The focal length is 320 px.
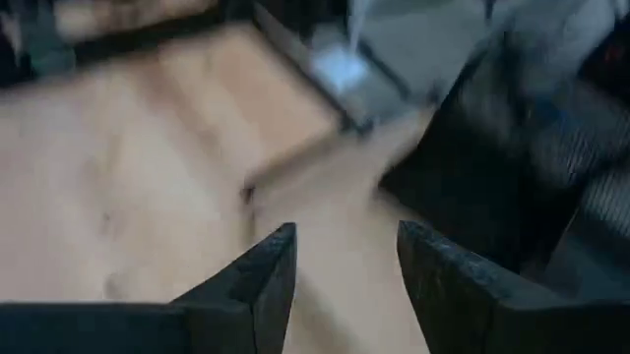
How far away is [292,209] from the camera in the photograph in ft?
0.782

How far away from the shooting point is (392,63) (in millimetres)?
1810

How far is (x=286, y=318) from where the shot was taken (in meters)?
0.085

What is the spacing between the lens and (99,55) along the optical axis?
0.502m

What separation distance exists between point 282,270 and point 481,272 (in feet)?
0.148

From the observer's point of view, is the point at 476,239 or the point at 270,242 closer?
the point at 270,242

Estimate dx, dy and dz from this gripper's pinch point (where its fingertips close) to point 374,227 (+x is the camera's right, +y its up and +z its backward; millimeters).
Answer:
(33, -18, -129)

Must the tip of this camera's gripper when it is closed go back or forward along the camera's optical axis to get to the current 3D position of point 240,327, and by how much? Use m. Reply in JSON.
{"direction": "back", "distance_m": 0.059}

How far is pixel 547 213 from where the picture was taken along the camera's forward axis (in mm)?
230

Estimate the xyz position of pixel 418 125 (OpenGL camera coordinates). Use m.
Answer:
(0.097, 0.050, -0.301)

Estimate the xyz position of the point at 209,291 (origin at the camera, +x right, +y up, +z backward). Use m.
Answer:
(-0.021, -0.022, -0.061)

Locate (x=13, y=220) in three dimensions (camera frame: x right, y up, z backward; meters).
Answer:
(-0.344, -0.048, -0.356)

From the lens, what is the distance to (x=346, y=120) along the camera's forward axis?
488mm

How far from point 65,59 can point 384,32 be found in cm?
185.4

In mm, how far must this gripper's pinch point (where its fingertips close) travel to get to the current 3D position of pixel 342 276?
116

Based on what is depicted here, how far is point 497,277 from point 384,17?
233.1 cm

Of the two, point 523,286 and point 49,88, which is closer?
point 523,286

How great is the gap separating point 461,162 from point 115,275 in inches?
14.10

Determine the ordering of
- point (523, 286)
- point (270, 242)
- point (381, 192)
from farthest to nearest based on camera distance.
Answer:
point (381, 192) → point (270, 242) → point (523, 286)

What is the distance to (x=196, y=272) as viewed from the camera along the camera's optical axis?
346 millimetres

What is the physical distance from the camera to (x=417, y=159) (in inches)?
10.31

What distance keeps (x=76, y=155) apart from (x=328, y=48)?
1.627 meters

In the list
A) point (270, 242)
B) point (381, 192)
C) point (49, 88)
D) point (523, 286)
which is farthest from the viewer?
point (49, 88)

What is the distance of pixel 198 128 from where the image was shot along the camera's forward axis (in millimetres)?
457

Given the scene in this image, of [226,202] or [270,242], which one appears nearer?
[270,242]

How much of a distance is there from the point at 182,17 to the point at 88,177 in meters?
0.338

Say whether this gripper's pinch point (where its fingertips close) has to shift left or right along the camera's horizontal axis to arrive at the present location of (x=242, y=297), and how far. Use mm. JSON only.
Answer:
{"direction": "left", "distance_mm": 24}
